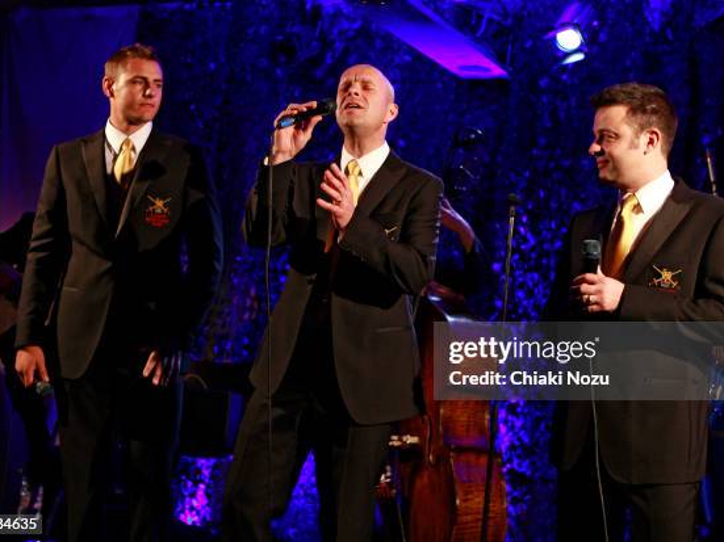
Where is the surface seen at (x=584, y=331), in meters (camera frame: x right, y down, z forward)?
(0.67, 0.18, 2.75)

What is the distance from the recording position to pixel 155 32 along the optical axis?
5519 mm

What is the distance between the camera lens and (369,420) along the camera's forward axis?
2.75 meters

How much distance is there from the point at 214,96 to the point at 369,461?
3178 mm

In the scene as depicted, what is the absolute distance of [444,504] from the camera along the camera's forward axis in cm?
356

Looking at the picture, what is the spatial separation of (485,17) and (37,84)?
2.75m

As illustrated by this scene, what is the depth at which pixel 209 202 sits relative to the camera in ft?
10.8

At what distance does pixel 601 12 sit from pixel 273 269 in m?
2.27

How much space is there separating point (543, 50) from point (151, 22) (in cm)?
237

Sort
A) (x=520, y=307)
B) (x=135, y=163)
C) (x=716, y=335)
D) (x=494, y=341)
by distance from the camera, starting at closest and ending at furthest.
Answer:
1. (x=716, y=335)
2. (x=135, y=163)
3. (x=494, y=341)
4. (x=520, y=307)

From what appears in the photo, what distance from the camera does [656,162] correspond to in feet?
9.20

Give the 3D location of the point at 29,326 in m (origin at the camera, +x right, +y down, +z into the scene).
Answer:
(-1.15, 0.19, 3.14)

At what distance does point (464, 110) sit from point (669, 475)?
2.89m

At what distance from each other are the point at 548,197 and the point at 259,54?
188 centimetres

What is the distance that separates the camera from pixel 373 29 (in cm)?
517

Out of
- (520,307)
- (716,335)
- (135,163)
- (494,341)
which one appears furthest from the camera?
(520,307)

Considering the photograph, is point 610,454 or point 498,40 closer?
point 610,454

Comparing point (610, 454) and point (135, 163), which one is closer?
point (610, 454)

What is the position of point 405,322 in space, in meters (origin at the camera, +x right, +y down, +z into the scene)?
(0.14, 0.16, 2.92)

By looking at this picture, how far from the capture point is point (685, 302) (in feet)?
8.34

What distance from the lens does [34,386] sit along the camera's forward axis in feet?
10.5

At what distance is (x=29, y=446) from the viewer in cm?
498
